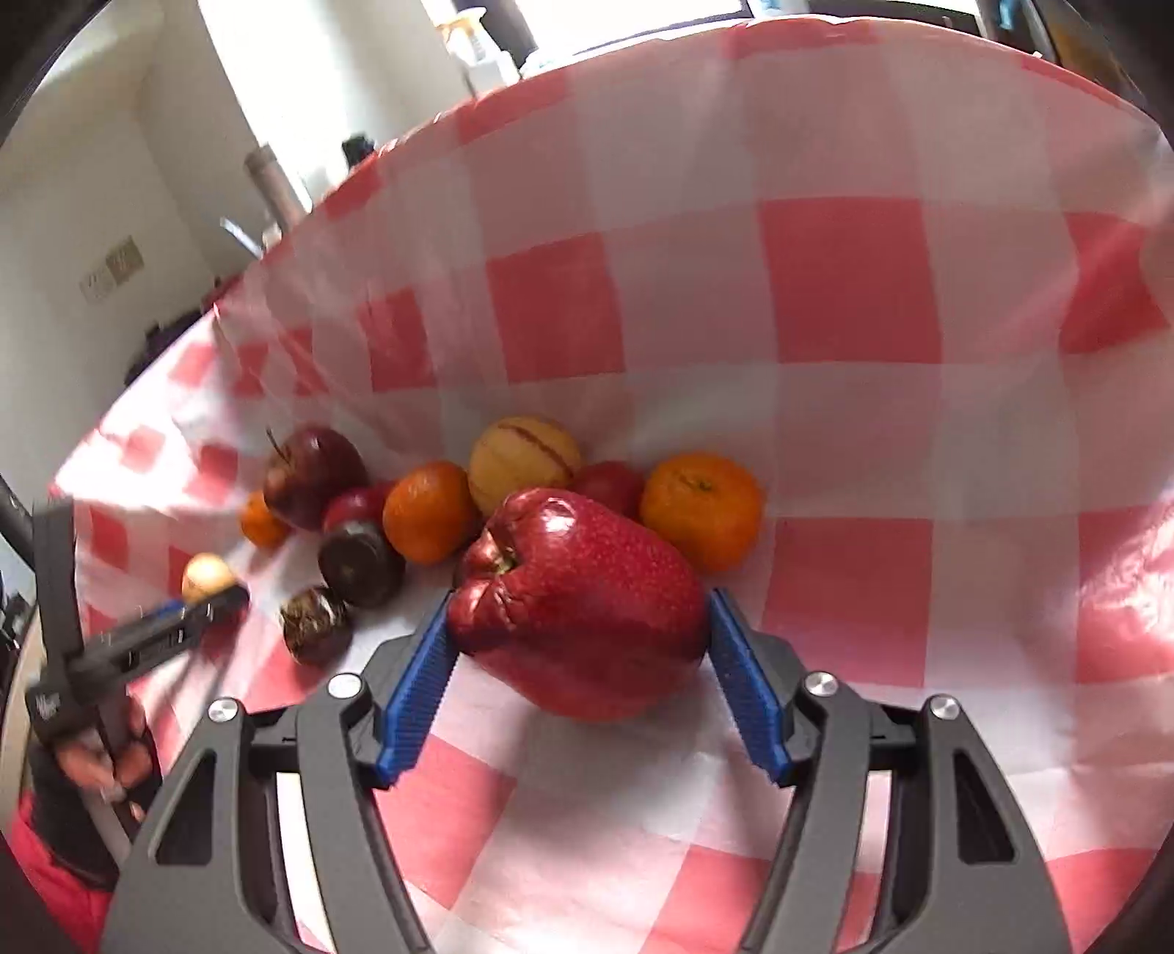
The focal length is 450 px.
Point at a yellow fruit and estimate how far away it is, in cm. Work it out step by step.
Location: (519, 452)
Opposite edges: (469, 477), (572, 438)
Span in pixels = sqrt((572 - 469)^2 + (477 - 438)^2) = 110 px
Physical span ≈ 4.1 cm
Depth = focal length * physical span / span in pixels = 450 * 4.1 / 110 = 16.8 cm
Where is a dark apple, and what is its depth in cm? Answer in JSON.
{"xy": [315, 465], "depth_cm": 21.0}
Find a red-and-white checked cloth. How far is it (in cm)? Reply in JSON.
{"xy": [874, 263], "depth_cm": 10.1}
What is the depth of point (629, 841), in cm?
9.2
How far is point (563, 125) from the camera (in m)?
0.124
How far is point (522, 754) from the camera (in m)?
0.121
